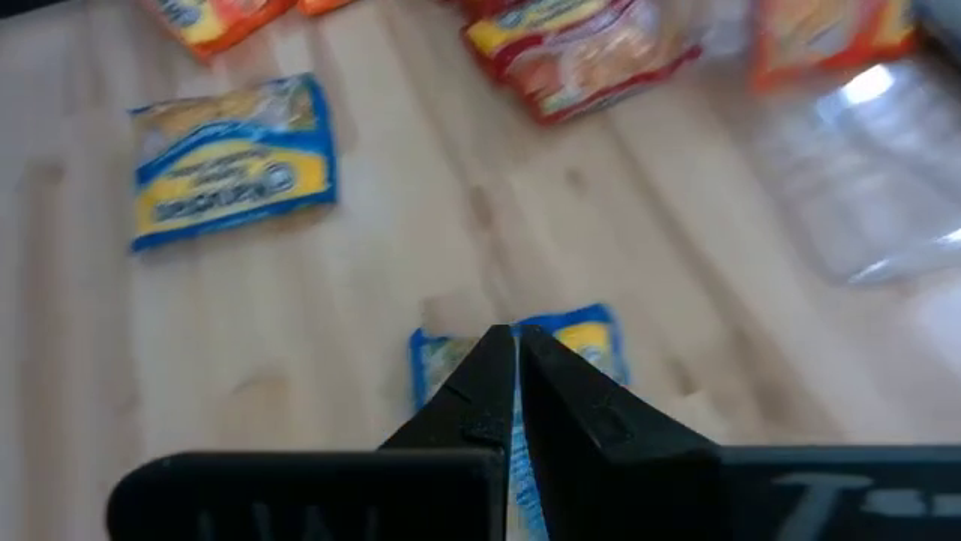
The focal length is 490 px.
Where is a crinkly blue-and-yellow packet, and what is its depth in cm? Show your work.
Position in the image: (237, 158)
Edges: (135, 179), (333, 139)
Size in the image = √((333 − 135)² + (179 − 139)²) = 202 px
Real size ≈ 13.3 cm
Depth = focal length × real size ÷ size in the image = 490 × 13.3 ÷ 202 = 32.3 cm
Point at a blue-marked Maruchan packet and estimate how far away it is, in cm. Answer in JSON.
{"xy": [586, 329], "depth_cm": 27.6}
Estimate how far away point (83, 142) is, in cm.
38.0
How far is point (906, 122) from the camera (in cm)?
33.2
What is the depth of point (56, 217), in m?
0.352
